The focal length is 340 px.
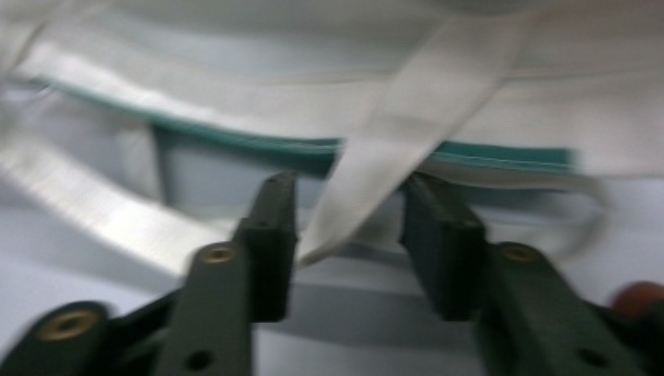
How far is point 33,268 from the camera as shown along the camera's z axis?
16.8cm

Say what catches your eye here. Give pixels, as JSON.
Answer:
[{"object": "handle strap", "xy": [407, 133]}]

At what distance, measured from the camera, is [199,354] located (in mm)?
49
